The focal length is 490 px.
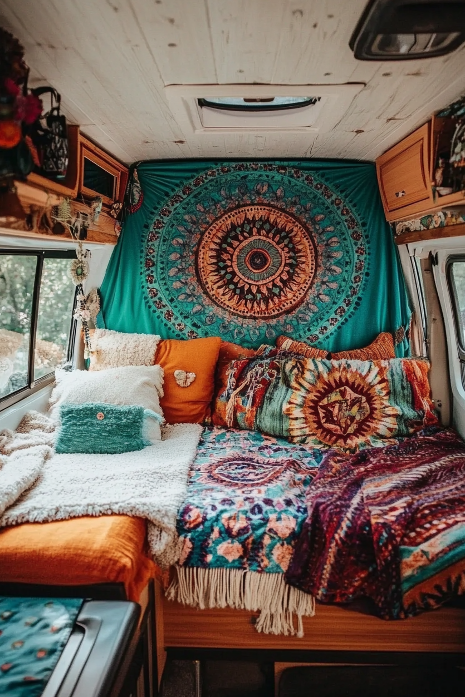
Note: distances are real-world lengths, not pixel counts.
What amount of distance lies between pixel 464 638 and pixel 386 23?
2247mm

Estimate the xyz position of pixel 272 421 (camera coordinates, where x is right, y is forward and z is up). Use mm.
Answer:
(228, 2799, -422)

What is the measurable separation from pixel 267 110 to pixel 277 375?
1427mm

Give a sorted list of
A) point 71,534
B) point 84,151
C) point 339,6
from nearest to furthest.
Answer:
1. point 339,6
2. point 71,534
3. point 84,151

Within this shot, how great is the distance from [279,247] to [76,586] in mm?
2293

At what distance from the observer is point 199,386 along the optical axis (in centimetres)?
298

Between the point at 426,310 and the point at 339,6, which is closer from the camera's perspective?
the point at 339,6

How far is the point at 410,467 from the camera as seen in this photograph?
7.68 ft

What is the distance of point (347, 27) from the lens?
4.60ft

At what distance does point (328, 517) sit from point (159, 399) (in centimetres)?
133

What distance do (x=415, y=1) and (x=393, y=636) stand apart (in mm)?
2215

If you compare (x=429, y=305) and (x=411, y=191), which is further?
(x=429, y=305)

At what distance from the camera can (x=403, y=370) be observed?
2839 millimetres

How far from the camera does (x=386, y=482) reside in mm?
2208

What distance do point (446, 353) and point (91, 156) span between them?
2309 millimetres

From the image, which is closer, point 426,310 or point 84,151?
point 84,151

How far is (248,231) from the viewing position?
322 centimetres

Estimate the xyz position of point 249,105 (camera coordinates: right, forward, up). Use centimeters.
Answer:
(9, 239, 119)

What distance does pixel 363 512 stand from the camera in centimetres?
198

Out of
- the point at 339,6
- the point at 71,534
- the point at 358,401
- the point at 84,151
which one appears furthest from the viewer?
the point at 358,401

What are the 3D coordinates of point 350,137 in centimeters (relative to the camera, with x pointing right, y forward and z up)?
(63, 257, 112)

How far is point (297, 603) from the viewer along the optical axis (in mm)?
1938

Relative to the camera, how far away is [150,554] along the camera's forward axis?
1.94 m
